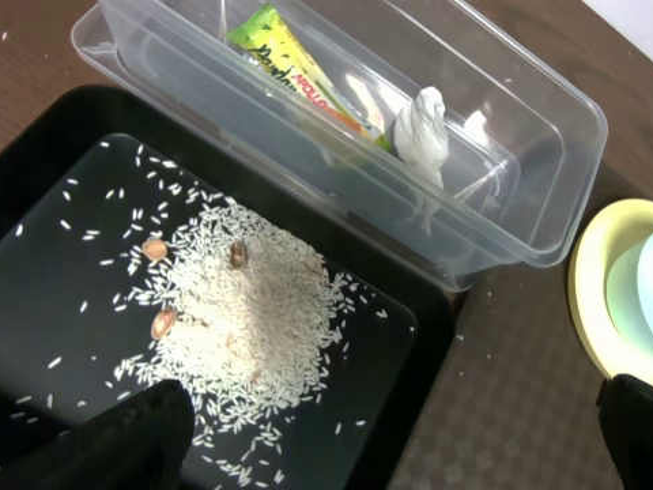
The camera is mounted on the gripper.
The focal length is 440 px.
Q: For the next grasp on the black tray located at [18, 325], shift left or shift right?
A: Looks like left.
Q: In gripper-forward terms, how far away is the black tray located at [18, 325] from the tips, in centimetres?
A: 12.6 centimetres more.
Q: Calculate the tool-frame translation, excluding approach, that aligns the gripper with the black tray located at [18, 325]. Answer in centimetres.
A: It's 20.7 centimetres left and 7.4 centimetres down.
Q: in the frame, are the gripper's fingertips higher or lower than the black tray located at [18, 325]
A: The gripper's fingertips are lower in the frame.
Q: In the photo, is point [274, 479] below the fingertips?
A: Yes.
